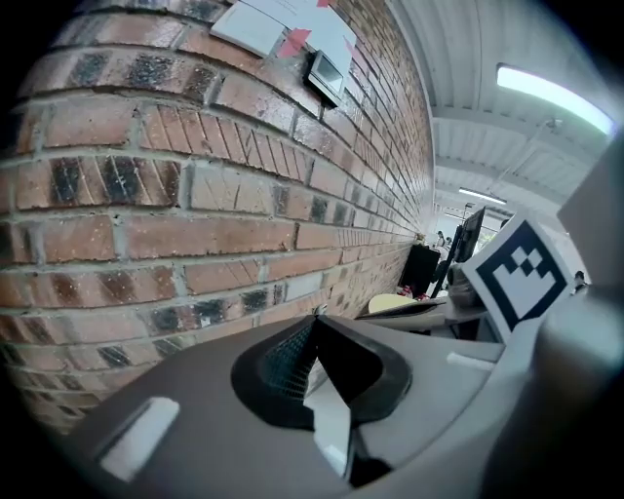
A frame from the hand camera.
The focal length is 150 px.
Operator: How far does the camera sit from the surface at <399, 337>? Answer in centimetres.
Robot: approx. 6.6cm
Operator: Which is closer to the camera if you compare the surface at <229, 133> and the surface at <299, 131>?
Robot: the surface at <229, 133>
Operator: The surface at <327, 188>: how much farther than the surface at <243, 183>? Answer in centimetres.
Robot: approx. 11.4cm
